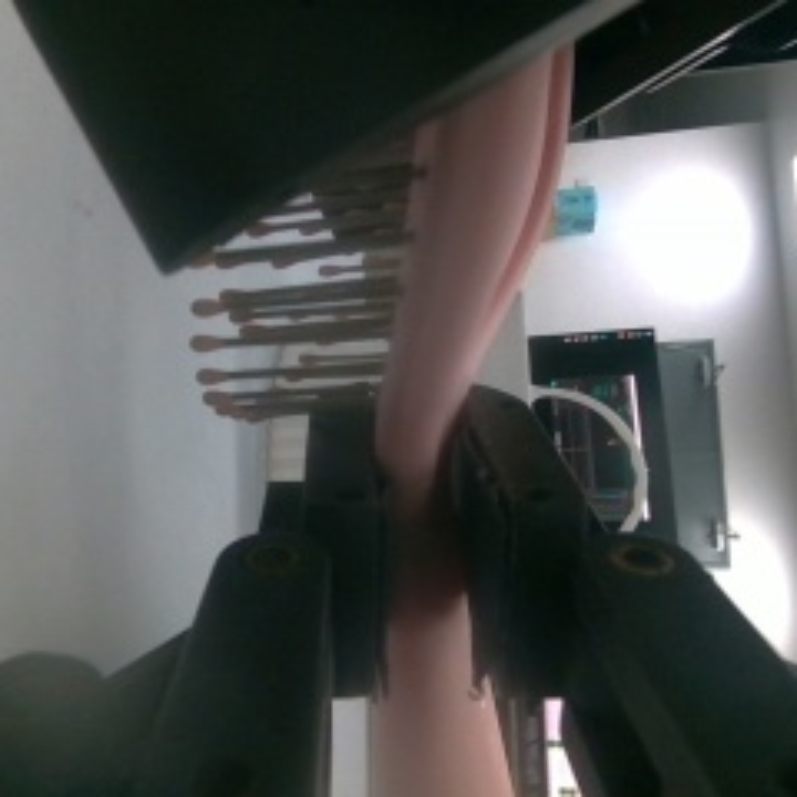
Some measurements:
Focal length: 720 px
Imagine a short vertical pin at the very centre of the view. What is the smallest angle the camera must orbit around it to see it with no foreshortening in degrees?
9 deg.

